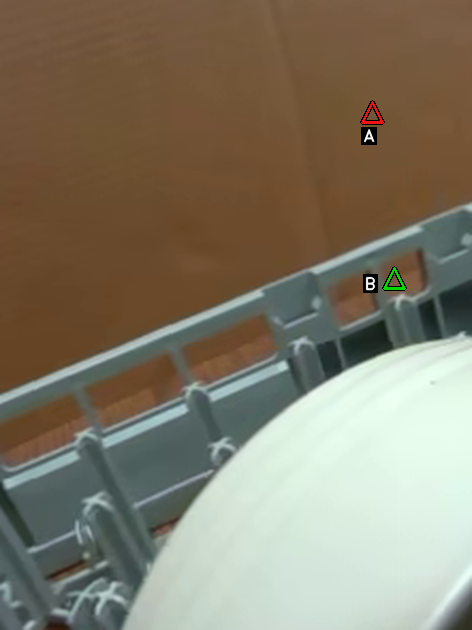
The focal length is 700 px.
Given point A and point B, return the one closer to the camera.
The nearer one is point B.
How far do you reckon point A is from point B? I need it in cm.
The distance is about 19.8cm.
